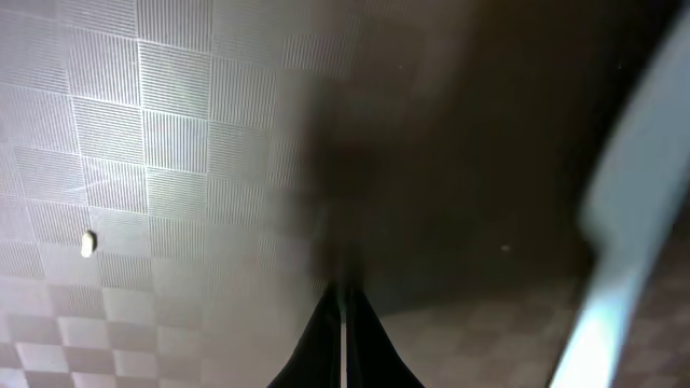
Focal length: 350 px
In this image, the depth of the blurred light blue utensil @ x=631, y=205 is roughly 3.3 in.
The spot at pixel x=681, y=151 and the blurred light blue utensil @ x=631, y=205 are 0.6 in apart.
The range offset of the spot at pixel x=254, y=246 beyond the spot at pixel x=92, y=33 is 1.0 in.
